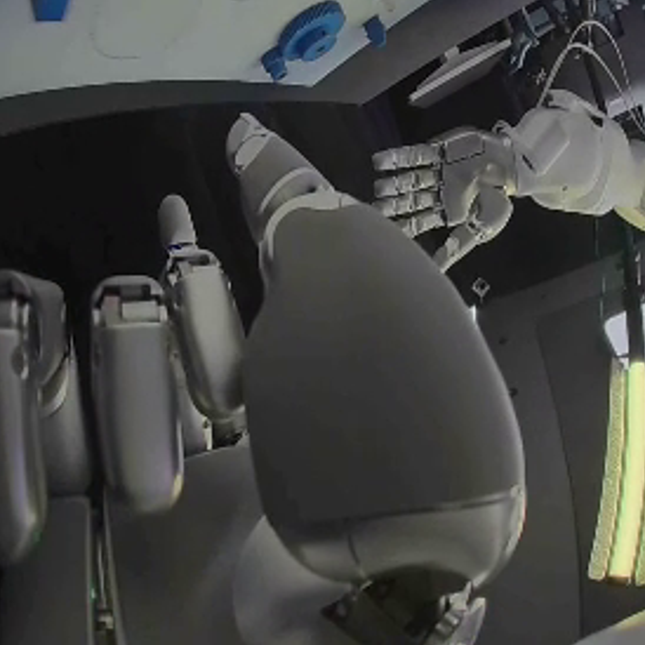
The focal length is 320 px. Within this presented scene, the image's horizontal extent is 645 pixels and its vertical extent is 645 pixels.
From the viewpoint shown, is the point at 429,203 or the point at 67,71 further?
the point at 429,203

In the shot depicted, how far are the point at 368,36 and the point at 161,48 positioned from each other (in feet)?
0.733

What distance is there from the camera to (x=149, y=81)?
0.170 metres

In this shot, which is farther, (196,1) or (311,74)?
(311,74)

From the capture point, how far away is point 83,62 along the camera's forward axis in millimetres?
111

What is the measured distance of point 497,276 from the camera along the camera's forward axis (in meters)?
2.727

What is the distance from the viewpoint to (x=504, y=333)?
243.2cm

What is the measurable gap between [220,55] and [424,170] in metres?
0.216

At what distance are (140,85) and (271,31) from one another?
4.29 inches

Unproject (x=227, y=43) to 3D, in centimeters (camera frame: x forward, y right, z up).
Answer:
(18.3, -6.4, 16.1)

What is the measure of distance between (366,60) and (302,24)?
248mm

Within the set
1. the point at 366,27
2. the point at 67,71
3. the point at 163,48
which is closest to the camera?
the point at 67,71

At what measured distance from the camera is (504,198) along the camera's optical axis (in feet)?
1.005

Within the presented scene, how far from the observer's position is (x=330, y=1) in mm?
197

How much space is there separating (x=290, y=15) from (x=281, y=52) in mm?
35

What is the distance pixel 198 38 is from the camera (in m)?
0.158

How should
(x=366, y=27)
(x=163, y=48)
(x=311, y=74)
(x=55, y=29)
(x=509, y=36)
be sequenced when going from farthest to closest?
(x=509, y=36) → (x=311, y=74) → (x=366, y=27) → (x=163, y=48) → (x=55, y=29)

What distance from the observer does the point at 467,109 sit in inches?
82.06

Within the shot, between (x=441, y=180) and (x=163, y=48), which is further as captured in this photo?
(x=441, y=180)

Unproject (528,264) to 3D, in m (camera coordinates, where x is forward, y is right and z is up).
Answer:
(2.647, 1.939, 0.355)

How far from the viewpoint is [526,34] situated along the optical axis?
0.971m

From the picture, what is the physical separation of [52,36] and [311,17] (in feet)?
0.600

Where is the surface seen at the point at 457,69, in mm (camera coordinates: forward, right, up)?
(1298, 716, 959)
